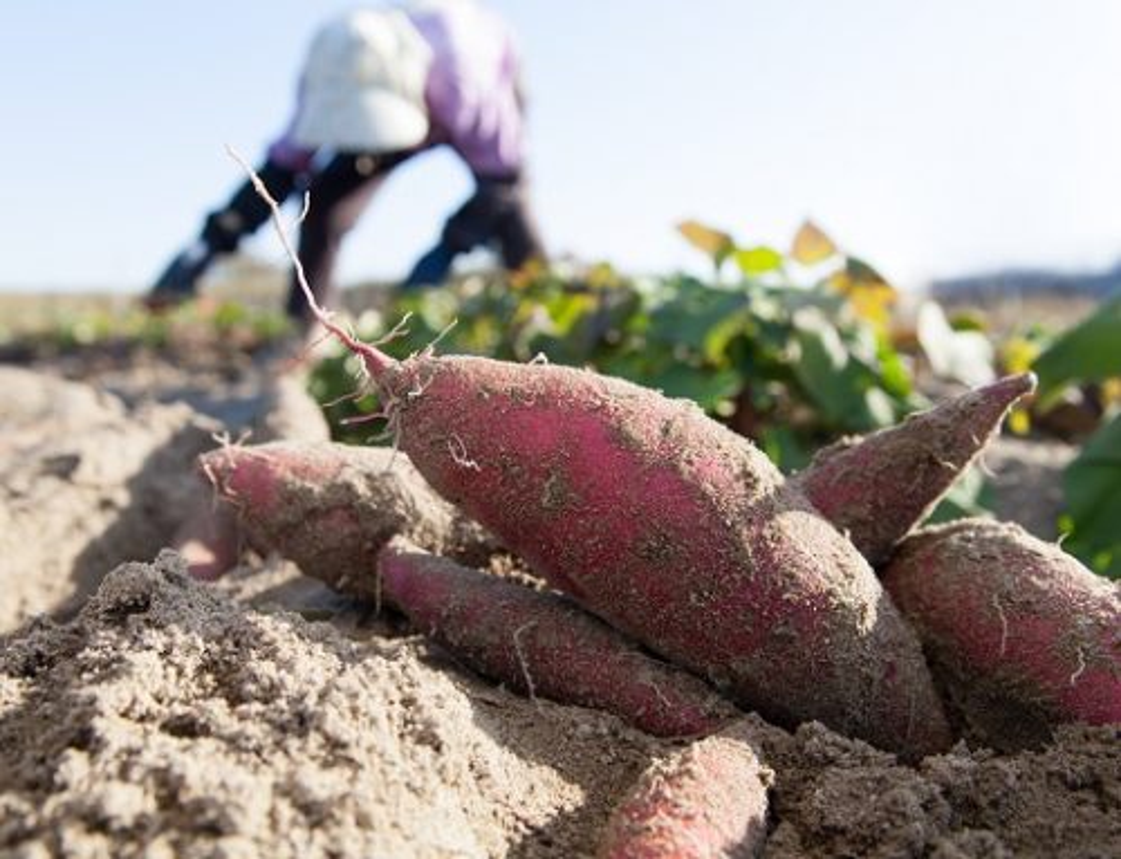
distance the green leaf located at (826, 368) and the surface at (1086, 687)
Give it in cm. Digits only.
44.3
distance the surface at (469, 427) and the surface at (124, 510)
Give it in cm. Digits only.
39.2
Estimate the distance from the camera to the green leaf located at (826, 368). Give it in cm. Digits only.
125.5
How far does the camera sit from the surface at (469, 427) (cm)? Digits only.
87.5
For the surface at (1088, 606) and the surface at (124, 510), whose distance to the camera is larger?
surface at (124, 510)
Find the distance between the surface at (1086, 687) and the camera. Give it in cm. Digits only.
85.3
